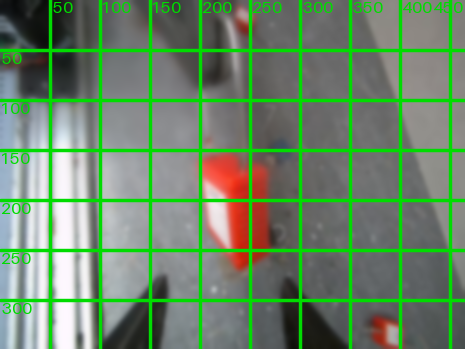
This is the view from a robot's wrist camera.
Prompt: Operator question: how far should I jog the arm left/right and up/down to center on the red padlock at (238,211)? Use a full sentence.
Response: The gripper is lined up with the red padlock at (238,211) once it moves 0.3 inches right and 1.5 inches up.

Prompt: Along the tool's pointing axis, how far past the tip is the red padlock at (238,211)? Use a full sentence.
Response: The remaining forward travel before the fingers are even with the red padlock at (238,211) is 0.2 inches.

